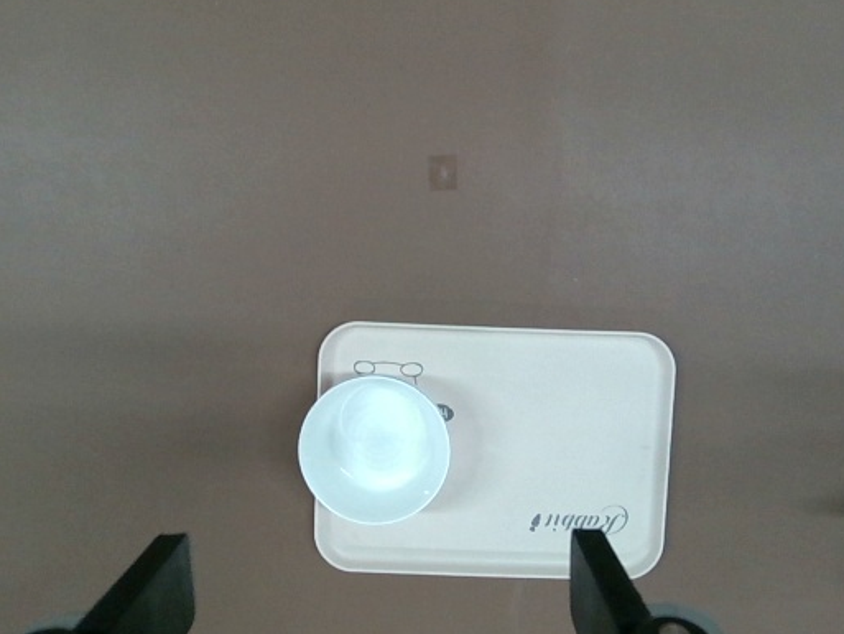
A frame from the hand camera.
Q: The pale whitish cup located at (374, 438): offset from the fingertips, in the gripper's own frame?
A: Left 3.3 centimeters, down 8.6 centimeters, forward 36.9 centimeters
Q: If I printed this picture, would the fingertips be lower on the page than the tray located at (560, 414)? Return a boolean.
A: True
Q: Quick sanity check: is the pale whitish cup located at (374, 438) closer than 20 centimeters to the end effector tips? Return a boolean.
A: False
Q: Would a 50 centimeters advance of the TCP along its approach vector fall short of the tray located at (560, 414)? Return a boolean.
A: False
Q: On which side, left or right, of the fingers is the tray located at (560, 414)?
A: Right
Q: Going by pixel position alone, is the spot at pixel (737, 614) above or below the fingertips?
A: Below
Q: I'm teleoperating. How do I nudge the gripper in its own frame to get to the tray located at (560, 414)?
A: Right 12.7 centimeters, down 6.9 centimeters, forward 38.6 centimeters
